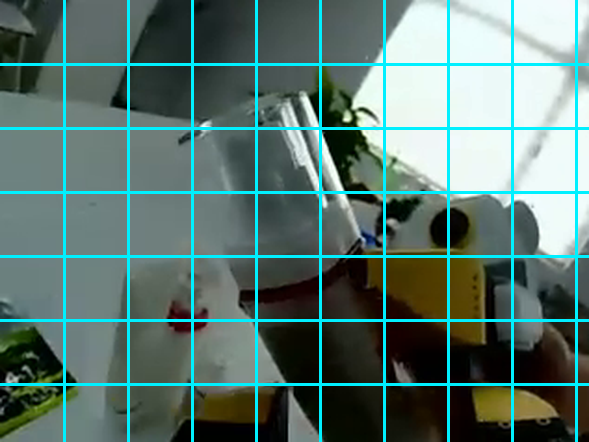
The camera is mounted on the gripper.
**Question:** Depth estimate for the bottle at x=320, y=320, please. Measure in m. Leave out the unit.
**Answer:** 0.10

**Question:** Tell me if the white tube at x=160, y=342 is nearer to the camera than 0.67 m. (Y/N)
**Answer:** Y

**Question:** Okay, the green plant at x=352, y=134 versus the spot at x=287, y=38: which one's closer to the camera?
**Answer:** green plant at x=352, y=134

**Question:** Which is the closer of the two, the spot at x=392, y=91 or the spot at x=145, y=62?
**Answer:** spot at x=392, y=91

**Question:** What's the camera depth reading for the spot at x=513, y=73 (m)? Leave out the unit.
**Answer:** 2.00

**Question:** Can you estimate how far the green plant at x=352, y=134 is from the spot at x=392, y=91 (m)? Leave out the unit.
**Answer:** 1.50

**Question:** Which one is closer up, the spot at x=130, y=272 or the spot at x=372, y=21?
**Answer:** spot at x=130, y=272

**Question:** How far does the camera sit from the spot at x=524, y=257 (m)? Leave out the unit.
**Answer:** 0.17

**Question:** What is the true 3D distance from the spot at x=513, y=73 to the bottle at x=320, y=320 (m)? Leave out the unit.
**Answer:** 2.49

